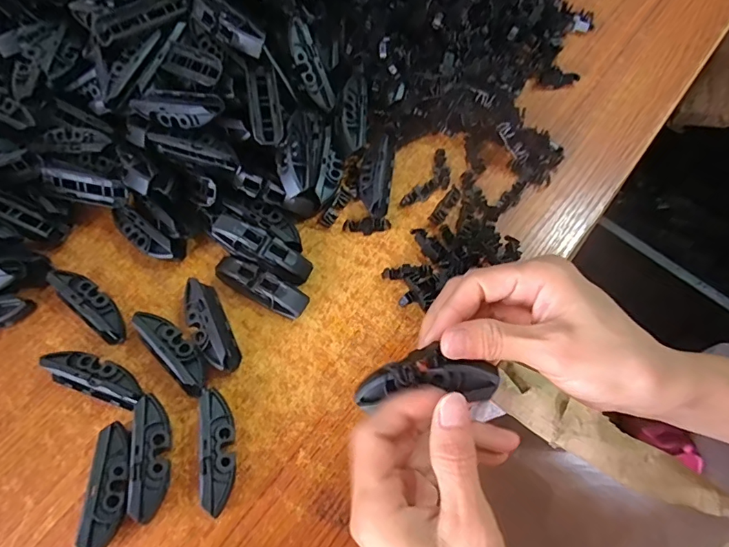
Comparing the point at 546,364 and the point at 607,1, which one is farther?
the point at 607,1

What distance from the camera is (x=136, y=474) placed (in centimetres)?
27.3

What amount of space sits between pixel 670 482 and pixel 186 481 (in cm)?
31.8

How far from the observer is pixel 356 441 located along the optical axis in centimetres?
21.3

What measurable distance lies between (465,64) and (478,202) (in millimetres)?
122

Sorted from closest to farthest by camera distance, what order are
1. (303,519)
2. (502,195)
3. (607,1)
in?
(303,519) < (502,195) < (607,1)

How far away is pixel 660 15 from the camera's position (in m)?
0.438

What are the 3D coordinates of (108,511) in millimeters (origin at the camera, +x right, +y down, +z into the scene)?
(-145, 135, 268)

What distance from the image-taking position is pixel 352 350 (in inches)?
12.59

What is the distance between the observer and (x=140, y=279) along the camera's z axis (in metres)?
0.352

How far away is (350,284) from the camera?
342mm

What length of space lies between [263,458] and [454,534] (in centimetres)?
14.5

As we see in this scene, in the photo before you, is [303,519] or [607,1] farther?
[607,1]

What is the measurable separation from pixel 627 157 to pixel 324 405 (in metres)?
0.303

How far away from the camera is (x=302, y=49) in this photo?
367mm

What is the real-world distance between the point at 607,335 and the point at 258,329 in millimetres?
218

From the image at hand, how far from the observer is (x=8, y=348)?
0.335m

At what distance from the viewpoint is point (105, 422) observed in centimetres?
30.8

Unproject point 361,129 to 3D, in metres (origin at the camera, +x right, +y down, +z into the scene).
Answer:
(-0.003, -0.112, 0.368)

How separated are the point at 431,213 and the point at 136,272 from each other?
8.89 inches

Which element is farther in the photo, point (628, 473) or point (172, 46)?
point (172, 46)

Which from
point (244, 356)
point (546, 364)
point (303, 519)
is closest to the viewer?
point (546, 364)

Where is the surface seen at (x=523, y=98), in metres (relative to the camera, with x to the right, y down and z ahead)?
(0.136, -0.149, 0.404)
